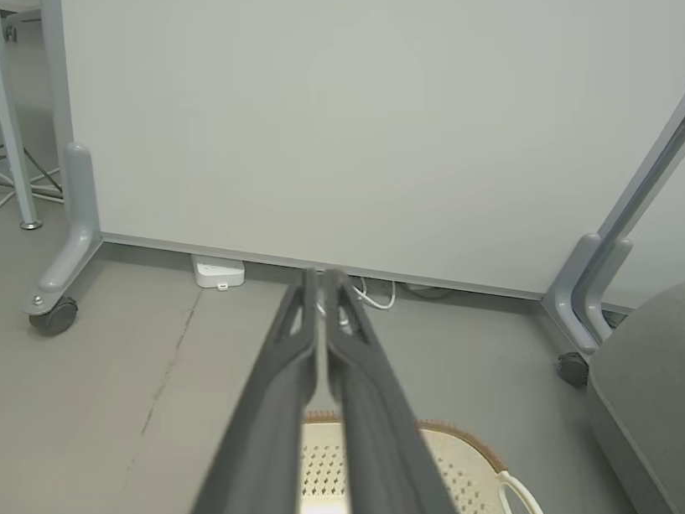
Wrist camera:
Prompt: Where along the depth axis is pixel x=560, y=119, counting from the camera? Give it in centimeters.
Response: 67.2 cm

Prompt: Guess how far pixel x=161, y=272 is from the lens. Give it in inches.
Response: 31.3 in

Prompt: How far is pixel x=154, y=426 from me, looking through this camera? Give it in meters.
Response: 0.550 m

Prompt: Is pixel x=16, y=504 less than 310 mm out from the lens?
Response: no

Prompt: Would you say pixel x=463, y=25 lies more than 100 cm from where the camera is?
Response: no

